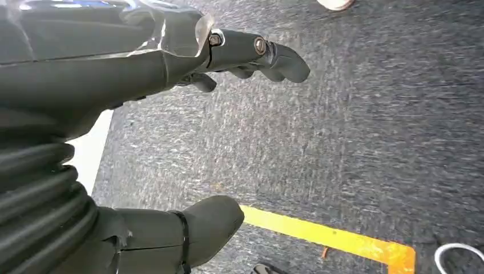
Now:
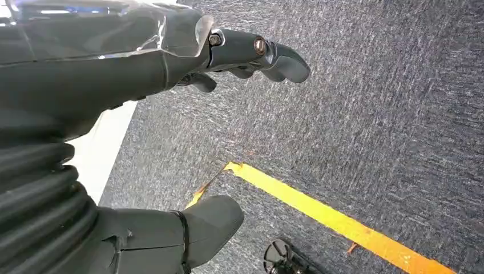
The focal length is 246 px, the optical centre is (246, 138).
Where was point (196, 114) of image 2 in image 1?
[159, 162]
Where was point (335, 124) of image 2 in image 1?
[285, 142]
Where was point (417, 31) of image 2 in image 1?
[329, 54]
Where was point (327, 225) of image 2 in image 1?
[298, 236]
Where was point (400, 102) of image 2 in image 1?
[331, 112]
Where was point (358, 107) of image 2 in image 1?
[300, 124]
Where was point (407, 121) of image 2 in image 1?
[341, 127]
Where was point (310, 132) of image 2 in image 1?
[265, 155]
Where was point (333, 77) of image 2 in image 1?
[274, 103]
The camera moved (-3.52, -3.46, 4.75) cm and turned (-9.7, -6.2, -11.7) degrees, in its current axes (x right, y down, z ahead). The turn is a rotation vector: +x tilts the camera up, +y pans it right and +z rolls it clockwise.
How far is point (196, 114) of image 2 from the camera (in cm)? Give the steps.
In image 1: (159, 162)
Lens distortion: small
Without the rotation = (159, 162) rotated by (9.7, 6.2, 11.7) degrees = (189, 105)
Parallax in y = 105 - 114 = -9 px, too small to triangulate
Depth ≈ 84.6 cm
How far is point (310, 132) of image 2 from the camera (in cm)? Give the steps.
In image 1: (265, 155)
Lens distortion: small
Without the rotation = (265, 155) rotated by (9.7, 6.2, 11.7) degrees = (292, 120)
Parallax in x = 292 - 310 = -18 px
Pixels from centre = 292 - 246 = 46 px
Depth = (focal length · move right - pixels from centre · move ahead) / parallax = (246 · (-3.52) - 46 · 4.75) / (-18) = (-865.92 - 218.5) / (-18) = -1084.42 / (-18) = 60.2 cm
